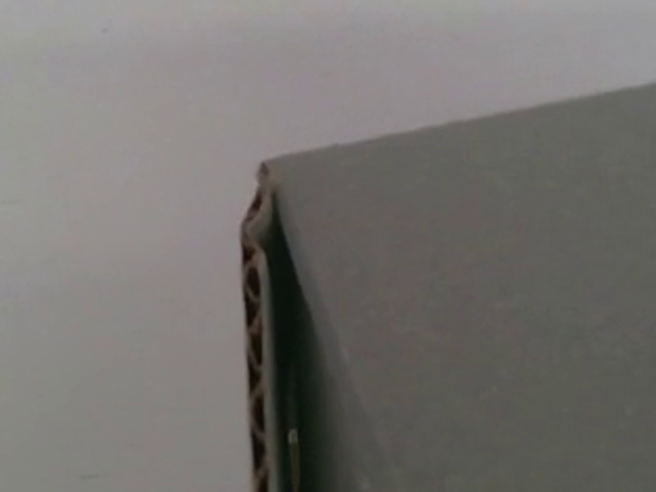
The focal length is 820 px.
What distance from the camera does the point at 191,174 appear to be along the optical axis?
20.7 centimetres

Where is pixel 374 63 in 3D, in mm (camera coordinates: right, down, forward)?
(13, -52, 238)

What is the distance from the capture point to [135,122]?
20.9 centimetres

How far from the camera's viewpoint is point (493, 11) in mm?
260

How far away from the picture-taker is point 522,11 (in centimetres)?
26.3

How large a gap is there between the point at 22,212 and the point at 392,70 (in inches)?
4.37

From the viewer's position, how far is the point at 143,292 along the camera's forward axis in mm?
190

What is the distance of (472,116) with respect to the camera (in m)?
0.239

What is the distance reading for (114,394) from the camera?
0.585 ft

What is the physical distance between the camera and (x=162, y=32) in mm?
224

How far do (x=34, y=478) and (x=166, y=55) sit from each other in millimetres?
114

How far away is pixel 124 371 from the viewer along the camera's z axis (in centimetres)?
18.1

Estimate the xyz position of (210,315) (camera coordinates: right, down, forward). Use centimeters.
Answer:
(-2.8, 1.6, 19.2)

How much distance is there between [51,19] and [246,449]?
0.124m

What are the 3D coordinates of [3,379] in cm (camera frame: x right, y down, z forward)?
(-7.0, 2.9, 17.3)

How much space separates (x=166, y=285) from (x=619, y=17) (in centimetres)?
17.8
